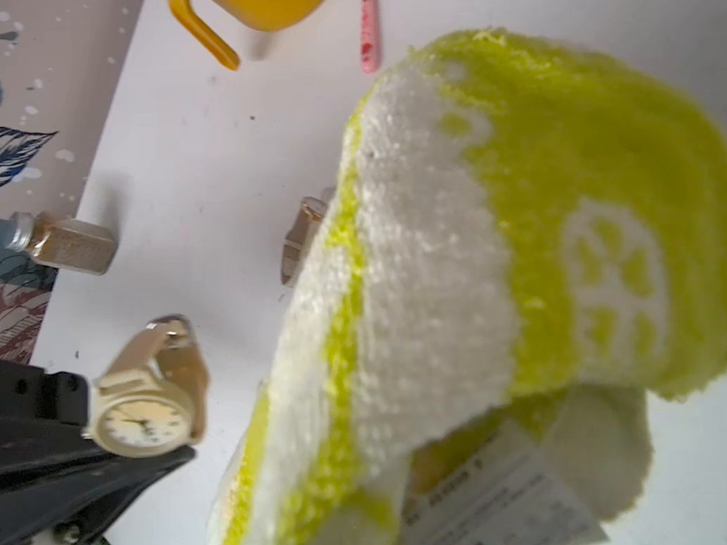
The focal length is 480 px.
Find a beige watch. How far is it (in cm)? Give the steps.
Location: (148, 397)
Opposite edges: (95, 381), (205, 390)
Size in the image = sqrt((205 - 95)**2 + (390 - 381)**2) = 110 px
Physical size ~ 3.6 cm
Distance = focal length * physical size / size in the image = 480 * 3.6 / 110 = 15.7 cm
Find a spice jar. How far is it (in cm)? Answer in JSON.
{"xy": [63, 242], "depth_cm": 56.8}
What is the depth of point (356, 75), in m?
0.435
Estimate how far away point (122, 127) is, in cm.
68.3
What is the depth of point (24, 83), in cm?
69.0
